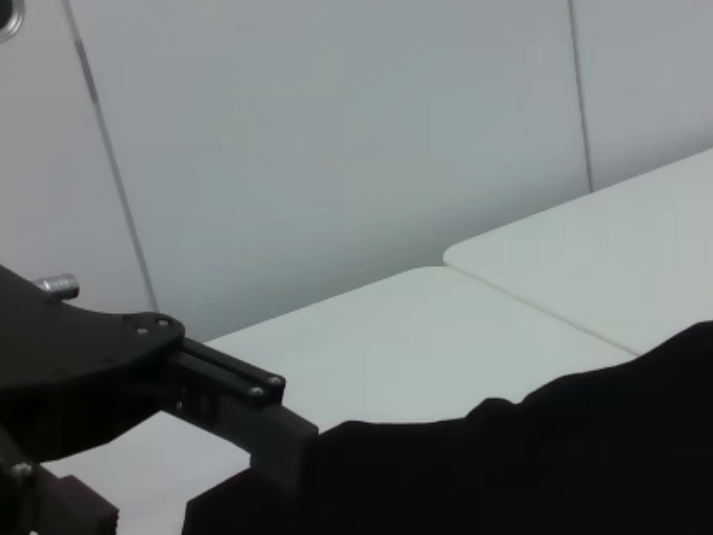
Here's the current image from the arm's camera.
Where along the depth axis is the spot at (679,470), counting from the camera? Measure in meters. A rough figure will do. 0.50 meters
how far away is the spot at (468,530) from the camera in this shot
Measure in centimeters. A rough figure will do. 48 centimeters
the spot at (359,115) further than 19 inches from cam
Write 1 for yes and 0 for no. 1
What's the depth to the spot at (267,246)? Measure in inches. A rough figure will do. 33 inches
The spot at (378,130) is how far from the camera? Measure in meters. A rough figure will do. 0.84 meters
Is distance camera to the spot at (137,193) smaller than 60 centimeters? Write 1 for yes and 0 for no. 0
